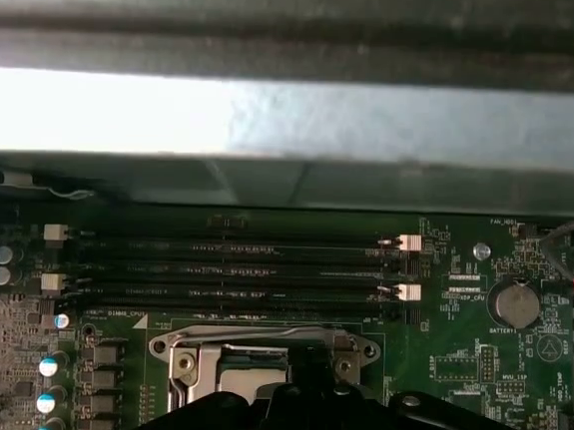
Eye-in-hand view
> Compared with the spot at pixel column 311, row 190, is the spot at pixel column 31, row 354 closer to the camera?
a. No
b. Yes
a
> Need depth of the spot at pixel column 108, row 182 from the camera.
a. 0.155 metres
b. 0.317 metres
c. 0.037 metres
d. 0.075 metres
a
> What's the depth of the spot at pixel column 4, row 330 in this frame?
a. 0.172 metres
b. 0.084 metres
a
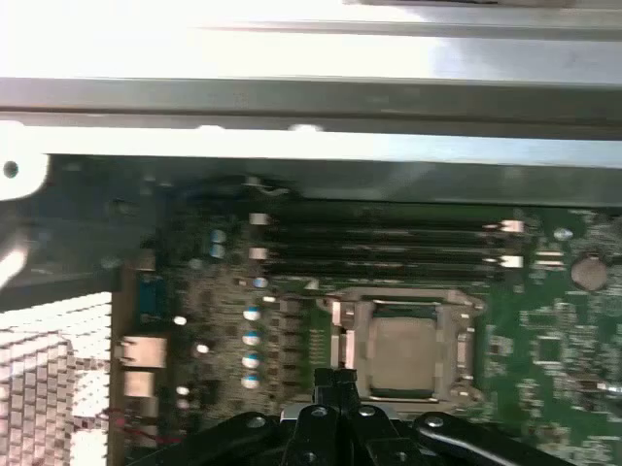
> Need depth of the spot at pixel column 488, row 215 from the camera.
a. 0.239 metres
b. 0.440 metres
a
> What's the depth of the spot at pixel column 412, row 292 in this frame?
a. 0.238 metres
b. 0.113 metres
a
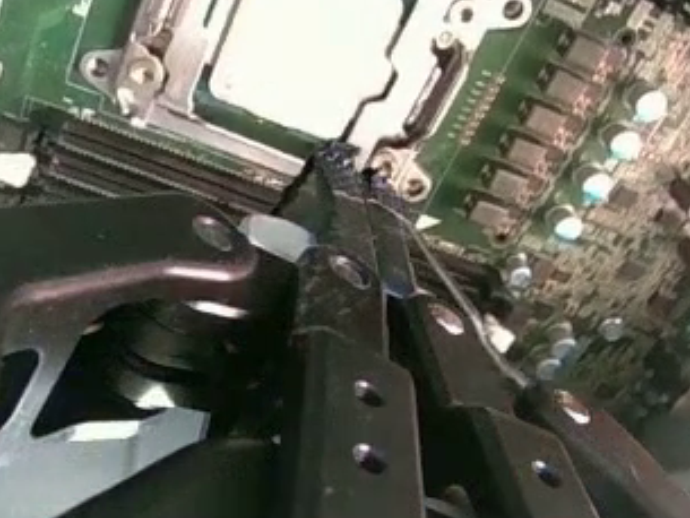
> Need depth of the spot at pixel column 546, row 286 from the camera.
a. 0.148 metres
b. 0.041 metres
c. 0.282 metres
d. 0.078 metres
c
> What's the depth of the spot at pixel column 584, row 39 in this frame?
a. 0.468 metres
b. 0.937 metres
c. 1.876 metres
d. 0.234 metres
d
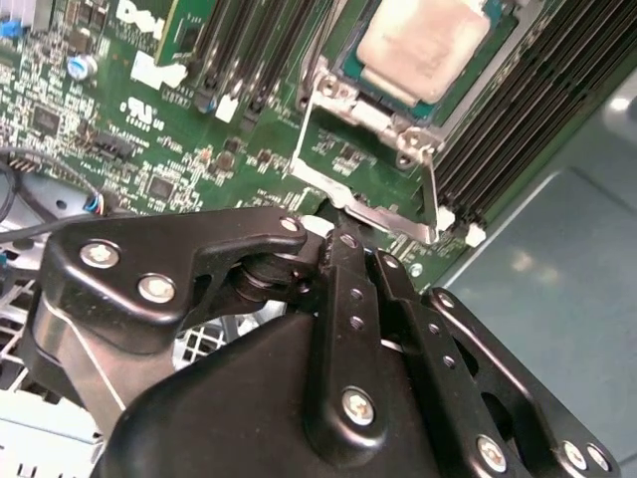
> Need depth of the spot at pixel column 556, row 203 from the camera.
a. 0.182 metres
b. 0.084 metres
a
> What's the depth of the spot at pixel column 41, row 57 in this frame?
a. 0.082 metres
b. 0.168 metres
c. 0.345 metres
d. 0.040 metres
b
